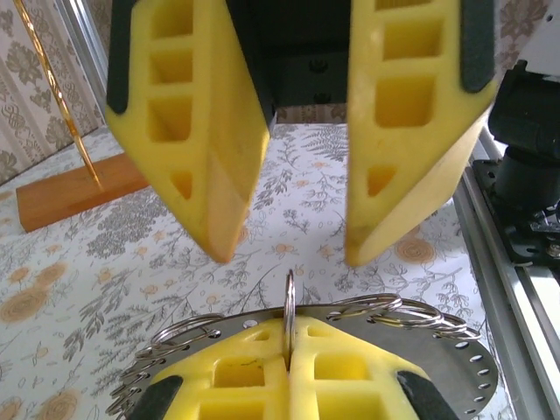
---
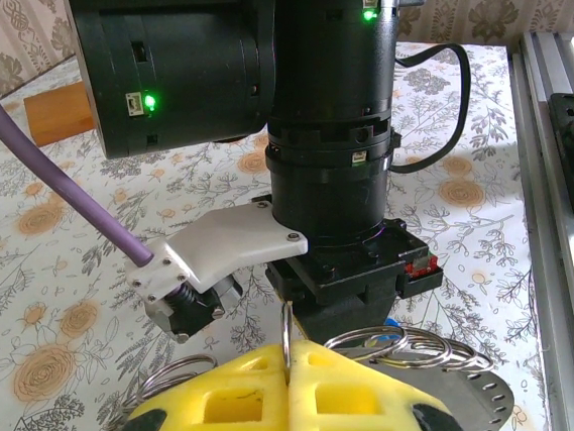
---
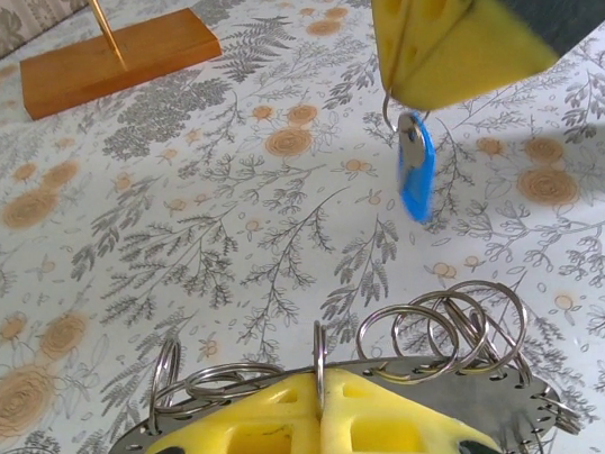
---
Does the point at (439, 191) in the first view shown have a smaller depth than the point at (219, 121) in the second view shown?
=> yes
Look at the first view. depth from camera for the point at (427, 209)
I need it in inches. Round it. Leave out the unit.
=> 3
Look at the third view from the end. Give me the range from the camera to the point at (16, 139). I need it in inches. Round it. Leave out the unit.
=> 24
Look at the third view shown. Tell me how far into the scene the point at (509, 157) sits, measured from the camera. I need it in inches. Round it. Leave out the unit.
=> 13
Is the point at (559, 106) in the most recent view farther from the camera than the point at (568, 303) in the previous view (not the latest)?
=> yes
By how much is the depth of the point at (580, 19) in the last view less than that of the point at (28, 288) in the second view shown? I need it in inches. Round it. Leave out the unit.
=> 8
